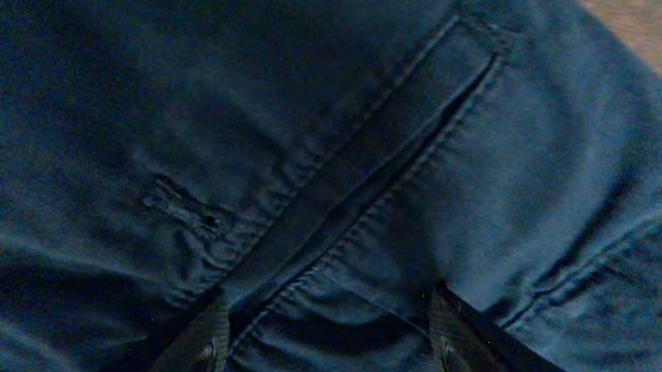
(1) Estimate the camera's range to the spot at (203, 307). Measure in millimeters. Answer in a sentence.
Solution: The distance between the lens and the spot at (203, 307) is 79 millimeters.
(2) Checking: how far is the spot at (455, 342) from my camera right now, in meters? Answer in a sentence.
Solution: The estimated depth of the spot at (455, 342) from the camera is 0.077 meters.
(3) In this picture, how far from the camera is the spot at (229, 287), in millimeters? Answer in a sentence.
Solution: Measured from the camera, the spot at (229, 287) is 94 millimeters away.
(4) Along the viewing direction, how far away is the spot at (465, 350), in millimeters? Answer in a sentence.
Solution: The camera sees the spot at (465, 350) at a depth of 72 millimeters.
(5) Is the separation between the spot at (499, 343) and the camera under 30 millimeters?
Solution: no
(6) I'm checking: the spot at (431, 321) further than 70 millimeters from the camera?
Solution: yes
